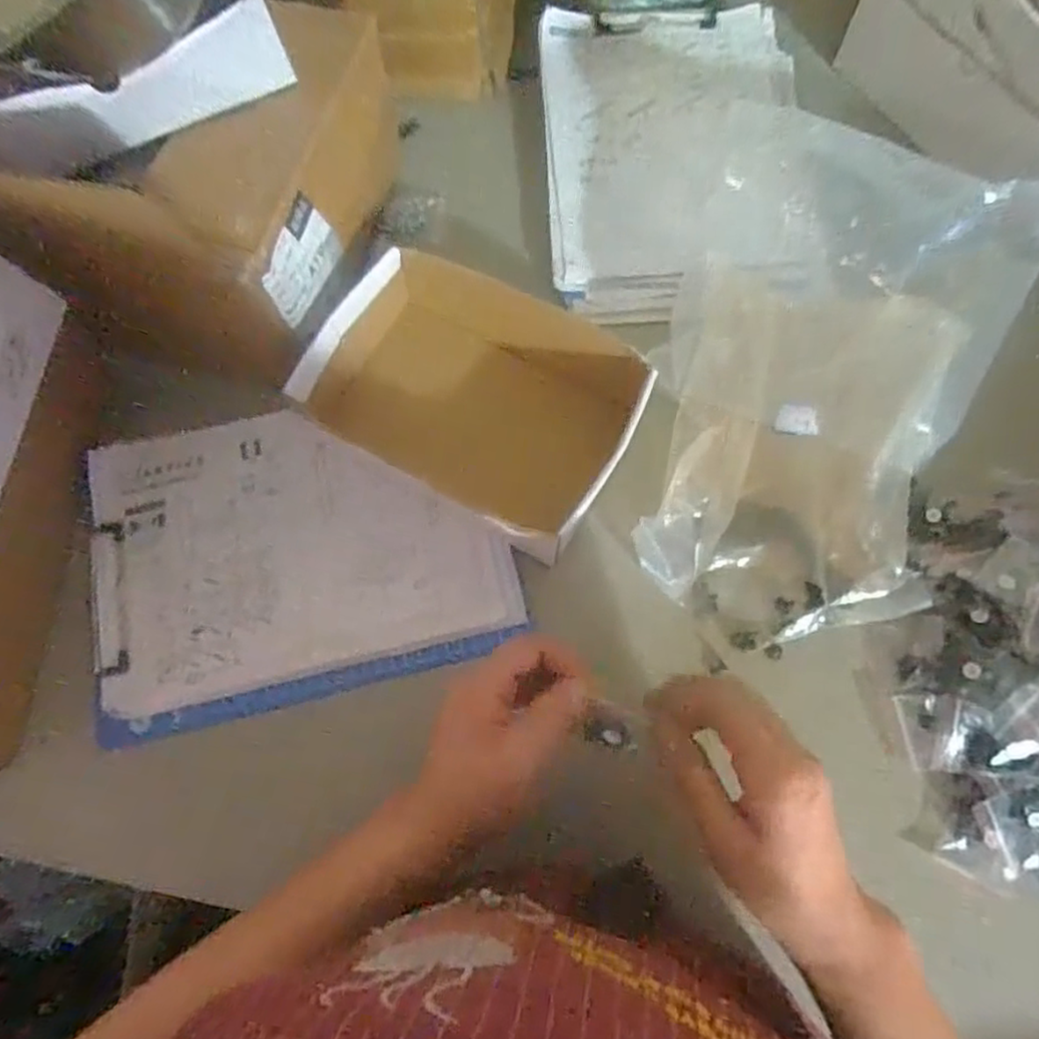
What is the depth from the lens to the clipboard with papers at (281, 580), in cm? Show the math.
Opposite edges: (93, 651), (512, 550)
Physical span parallel to the image plane ~ 31.9 cm
Span in the image = sqrt((512 - 93)**2 + (651 - 550)**2) = 431 px
Focal length ~ 690 px
Depth = focal length * physical span / span in the image = 690 * 31.9 / 431 = 51.1 cm
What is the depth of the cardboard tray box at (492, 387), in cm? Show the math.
Opposite edges: (335, 306), (610, 477)
Physical span parallel to the image plane ~ 24.2 cm
Span in the image = sqrt((610 - 335)**2 + (477 - 306)**2) = 324 px
Depth = focal length * physical span / span in the image = 690 * 24.2 / 324 = 51.5 cm
